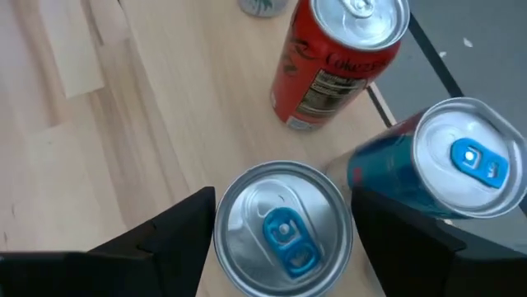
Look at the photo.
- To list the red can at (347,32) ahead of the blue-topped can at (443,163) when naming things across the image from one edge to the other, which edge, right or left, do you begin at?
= left
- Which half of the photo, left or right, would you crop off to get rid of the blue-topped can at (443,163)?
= right
